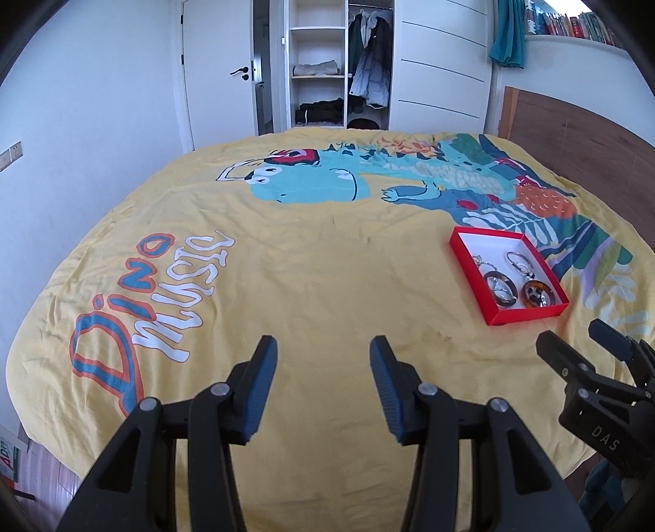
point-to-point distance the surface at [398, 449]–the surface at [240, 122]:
211.3 cm
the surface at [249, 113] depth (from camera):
155.2 cm
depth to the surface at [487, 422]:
5.8 cm
